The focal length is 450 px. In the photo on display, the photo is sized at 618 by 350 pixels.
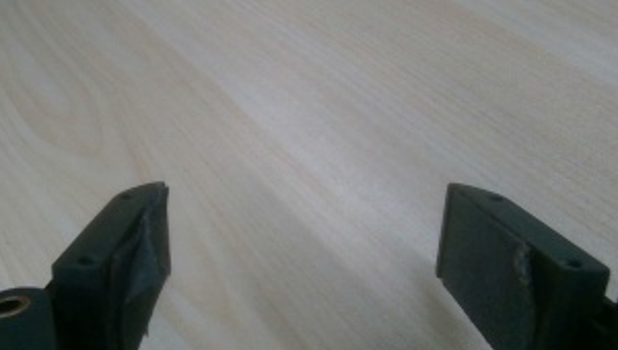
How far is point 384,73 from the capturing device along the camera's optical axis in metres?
0.154

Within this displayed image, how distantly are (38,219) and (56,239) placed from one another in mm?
12

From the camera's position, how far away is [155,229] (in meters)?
0.087

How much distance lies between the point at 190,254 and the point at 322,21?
9.7 cm

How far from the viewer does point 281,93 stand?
15.5 centimetres

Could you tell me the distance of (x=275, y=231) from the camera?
0.436 ft

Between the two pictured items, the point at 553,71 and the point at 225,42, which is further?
the point at 225,42

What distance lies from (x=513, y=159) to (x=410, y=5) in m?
0.068

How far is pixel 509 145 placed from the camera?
13.8 cm

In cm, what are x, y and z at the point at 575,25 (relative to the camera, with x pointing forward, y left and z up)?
(15.5, -8.6, 4.9)

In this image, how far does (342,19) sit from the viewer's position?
167mm

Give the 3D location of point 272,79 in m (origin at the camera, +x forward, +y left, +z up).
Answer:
(0.158, 0.013, 0.034)

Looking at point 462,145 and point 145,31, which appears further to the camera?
point 145,31

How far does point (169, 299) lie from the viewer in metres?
0.126

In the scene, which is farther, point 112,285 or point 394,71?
point 394,71

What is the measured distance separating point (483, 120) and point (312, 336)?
0.271 feet

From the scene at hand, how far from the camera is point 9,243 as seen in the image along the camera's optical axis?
0.140 meters

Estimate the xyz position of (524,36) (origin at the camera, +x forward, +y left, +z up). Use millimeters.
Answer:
(155, -70, 46)

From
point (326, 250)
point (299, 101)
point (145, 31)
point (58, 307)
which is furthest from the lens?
point (145, 31)

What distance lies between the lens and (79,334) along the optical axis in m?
0.063

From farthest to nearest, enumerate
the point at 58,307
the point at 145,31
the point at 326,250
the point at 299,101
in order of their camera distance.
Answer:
the point at 145,31 > the point at 299,101 > the point at 326,250 > the point at 58,307

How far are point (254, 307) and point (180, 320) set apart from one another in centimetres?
2.2

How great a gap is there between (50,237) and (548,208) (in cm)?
15.1
